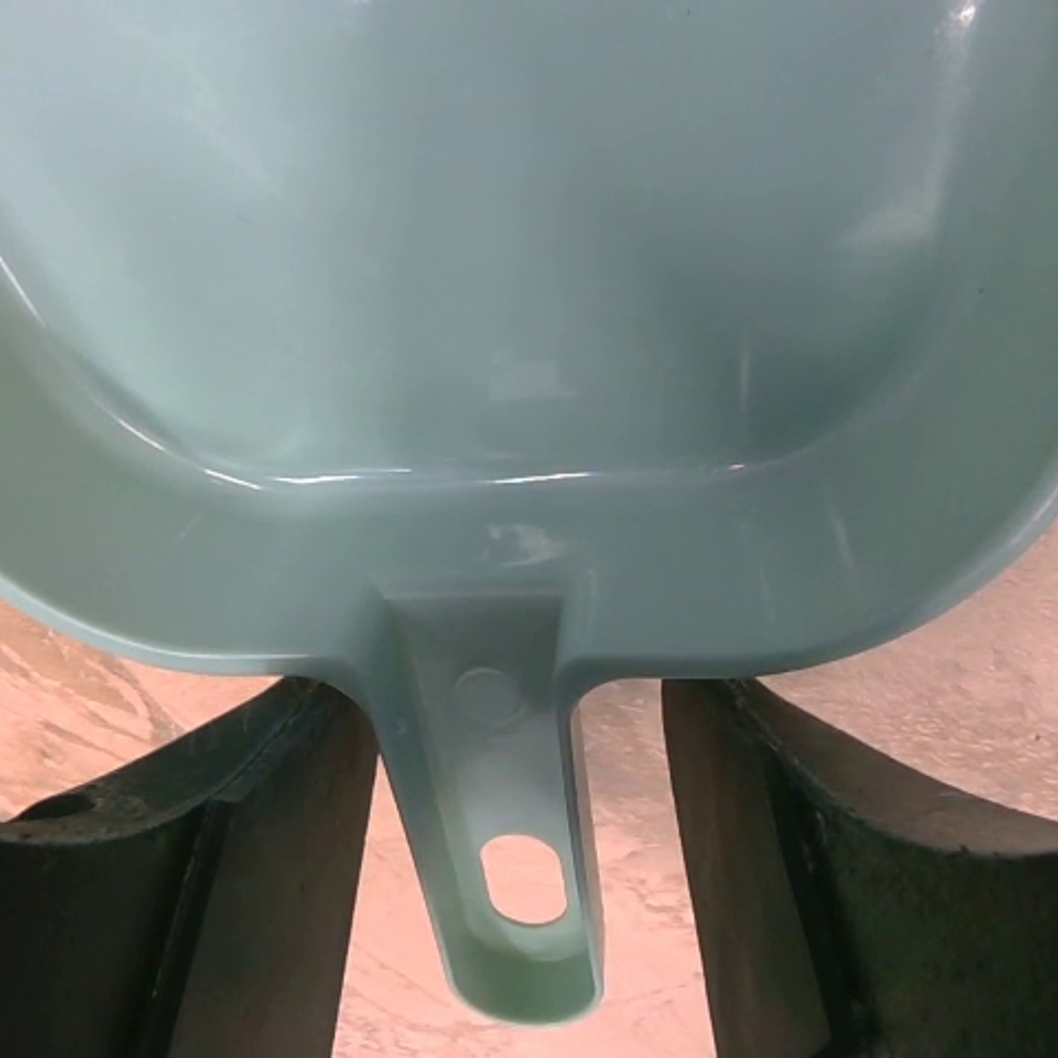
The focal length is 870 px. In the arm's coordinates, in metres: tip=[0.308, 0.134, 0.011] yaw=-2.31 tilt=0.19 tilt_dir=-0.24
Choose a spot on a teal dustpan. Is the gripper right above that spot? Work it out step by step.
Teal dustpan: pixel (470, 364)
Where the gripper would land: (520, 646)
Gap right in the picture ≈ -0.006 m
Gap up in the picture ≈ 0.053 m
Picture right, in the arm's axes = (cos(yaw), sin(yaw)) = (cos(-2.31), sin(-2.31)) = (-0.674, -0.739)
Picture up, in the arm's axes = (-sin(yaw), cos(yaw)) = (0.739, -0.674)
Move = gap right × picture right + gap up × picture up = -0.006 × (-0.674, -0.739) + 0.053 × (0.739, -0.674) = (0.043, -0.031) m
Target = tip + move = (0.308, 0.134) + (0.043, -0.031) = (0.351, 0.103) m
Distance to move = √(0.043² + (-0.031)²) = 0.053 m
Lined up (within 0.02 m)? 0.053 ≥ 0.02, so no
